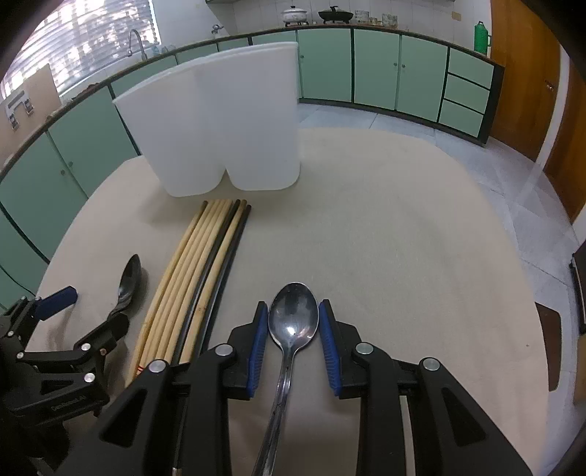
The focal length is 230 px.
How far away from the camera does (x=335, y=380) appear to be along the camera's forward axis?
0.069m

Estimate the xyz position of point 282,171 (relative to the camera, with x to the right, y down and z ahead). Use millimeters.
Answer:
(-9, -64, 176)

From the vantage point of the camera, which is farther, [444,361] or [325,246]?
[325,246]

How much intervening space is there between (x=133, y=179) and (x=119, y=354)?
9.91 inches

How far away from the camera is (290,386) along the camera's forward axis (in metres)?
0.101

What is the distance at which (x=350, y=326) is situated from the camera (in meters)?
0.095

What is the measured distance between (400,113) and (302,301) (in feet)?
6.418

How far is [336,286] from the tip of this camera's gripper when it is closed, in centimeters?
2.8

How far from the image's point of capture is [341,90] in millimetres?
1531

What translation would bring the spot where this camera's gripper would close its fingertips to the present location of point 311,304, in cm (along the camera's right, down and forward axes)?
(0.9, -0.6, -0.7)

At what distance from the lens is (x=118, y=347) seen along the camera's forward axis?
0.115m

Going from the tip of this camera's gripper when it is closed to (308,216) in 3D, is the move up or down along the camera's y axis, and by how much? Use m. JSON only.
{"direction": "up", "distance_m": 0.061}

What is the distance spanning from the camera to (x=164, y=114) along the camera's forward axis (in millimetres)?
122

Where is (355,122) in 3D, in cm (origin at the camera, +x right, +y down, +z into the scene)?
(44.9, -92.6, 141.4)

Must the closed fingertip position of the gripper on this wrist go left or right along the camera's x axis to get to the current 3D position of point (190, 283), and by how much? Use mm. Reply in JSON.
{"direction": "left", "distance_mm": 70}

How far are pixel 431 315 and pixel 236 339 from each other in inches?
4.35

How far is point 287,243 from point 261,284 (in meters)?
0.035

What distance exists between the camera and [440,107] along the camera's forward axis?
1215 mm

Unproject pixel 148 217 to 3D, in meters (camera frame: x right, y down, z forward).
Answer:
(-0.147, -0.032, 0.194)

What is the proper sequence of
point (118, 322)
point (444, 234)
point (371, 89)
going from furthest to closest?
point (371, 89)
point (444, 234)
point (118, 322)

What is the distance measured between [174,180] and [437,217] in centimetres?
23.4

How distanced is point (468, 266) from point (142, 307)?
0.795ft

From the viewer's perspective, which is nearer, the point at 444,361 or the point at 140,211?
the point at 444,361

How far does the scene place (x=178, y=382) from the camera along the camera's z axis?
6.1cm

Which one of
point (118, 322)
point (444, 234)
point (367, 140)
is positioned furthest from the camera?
point (367, 140)

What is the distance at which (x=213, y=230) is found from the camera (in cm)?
16.6

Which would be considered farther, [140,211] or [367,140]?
[367,140]
